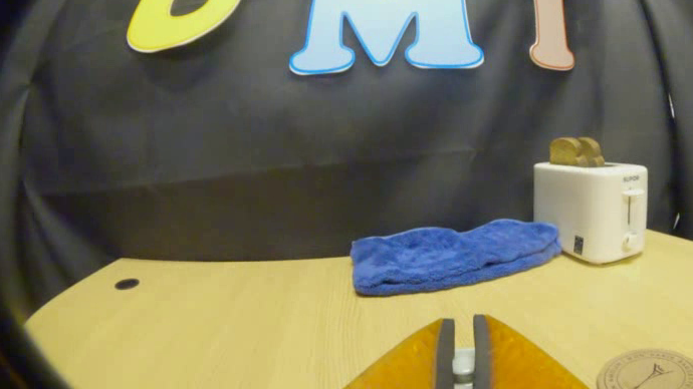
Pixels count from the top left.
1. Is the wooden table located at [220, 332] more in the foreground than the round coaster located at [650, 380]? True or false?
False
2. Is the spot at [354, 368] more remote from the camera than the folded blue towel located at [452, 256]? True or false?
False
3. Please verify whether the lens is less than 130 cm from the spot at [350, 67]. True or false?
True
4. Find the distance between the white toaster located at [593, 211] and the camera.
40.3 cm, roughly.
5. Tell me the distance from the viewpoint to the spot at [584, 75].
Maybe 61.1 cm.
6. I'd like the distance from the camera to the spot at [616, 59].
The camera is 59.5 cm from the spot at [616, 59].
